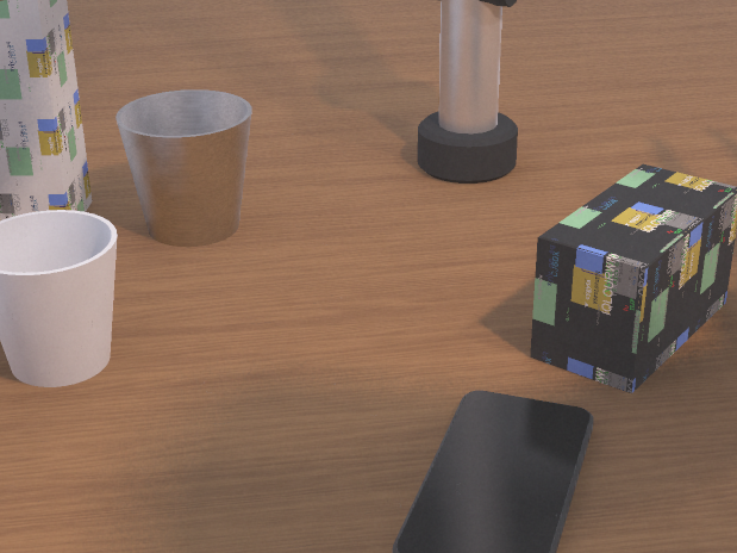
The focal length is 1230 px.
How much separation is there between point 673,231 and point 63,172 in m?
0.406

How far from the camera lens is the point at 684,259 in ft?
2.226

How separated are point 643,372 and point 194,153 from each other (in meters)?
0.315

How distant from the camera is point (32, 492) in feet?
1.966

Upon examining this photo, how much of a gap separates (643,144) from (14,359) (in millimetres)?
538

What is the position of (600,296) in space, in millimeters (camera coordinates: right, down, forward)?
(123, 10, 660)

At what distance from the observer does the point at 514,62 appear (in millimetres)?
1173

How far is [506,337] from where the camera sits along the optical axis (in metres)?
0.726

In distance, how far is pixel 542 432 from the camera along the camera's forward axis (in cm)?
62.8

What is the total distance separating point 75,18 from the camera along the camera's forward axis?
132.8 centimetres

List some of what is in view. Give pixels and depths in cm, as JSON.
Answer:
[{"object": "phone", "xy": [497, 492], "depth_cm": 58.5}, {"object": "box", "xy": [634, 274], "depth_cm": 64.2}, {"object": "cup", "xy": [189, 167], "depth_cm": 79.8}]

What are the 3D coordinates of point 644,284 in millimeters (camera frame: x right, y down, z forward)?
(142, 4, 642)

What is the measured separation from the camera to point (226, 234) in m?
0.845

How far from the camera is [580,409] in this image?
2.119ft
